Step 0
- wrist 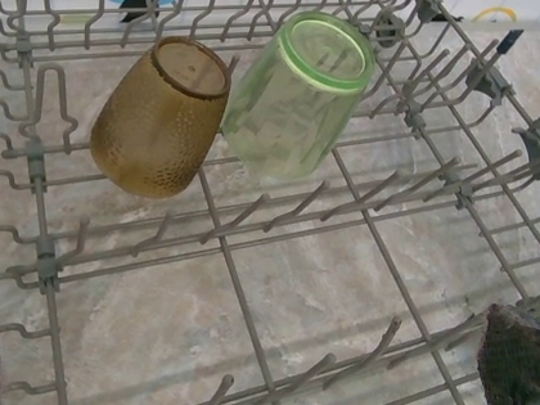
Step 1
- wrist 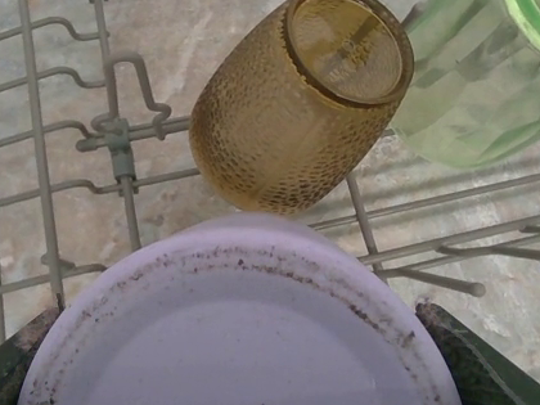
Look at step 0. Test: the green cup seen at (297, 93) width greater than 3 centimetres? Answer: Yes
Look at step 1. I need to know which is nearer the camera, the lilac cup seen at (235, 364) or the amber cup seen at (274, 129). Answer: The lilac cup
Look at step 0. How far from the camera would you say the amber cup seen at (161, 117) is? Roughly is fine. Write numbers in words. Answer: Twenty-eight centimetres
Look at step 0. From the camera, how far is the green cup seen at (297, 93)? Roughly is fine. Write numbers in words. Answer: Thirty centimetres
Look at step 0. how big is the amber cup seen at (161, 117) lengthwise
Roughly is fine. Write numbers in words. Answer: Ten centimetres
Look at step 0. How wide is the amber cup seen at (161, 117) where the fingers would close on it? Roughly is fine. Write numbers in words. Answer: Six centimetres
